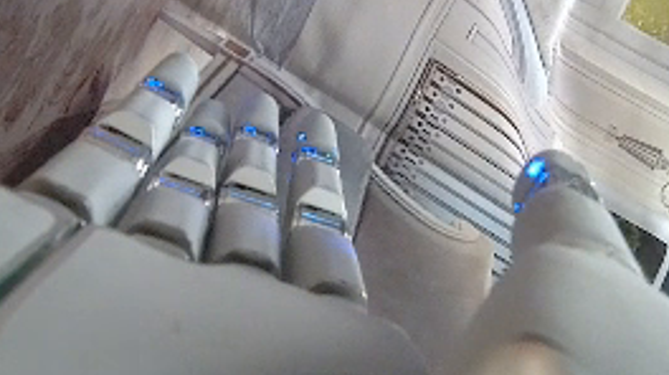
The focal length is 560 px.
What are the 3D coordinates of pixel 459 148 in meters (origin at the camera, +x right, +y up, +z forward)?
(0.110, 0.033, 0.490)

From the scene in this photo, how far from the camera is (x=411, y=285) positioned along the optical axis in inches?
19.89

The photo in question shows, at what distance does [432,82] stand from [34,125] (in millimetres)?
313

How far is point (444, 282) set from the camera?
509mm

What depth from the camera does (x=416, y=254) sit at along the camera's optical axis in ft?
1.643

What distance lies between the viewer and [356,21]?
451 millimetres

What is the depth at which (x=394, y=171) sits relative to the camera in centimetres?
48.4

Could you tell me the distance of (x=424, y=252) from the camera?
0.501 m

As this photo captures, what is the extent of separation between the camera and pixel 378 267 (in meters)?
0.498

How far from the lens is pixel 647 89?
2.147 feet

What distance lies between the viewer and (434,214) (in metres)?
0.497

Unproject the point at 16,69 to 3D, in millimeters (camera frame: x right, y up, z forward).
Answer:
(-229, 79, 398)

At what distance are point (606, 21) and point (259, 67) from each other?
0.450 meters

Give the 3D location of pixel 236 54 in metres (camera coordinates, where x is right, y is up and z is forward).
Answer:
(-0.077, 0.098, 0.436)
